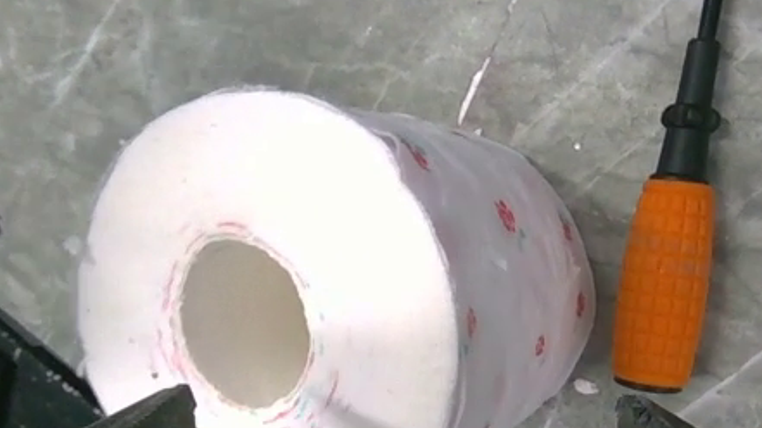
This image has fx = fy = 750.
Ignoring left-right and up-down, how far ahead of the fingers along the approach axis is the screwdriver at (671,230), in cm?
The along-axis distance from the fingertips to the screwdriver at (671,230) works out to 8 cm.

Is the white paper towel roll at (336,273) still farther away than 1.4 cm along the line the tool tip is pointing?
Yes.

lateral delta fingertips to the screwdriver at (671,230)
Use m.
The lateral move that lines the hand up with the screwdriver at (671,230) is 0.08 m to the right.

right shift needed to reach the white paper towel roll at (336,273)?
No.

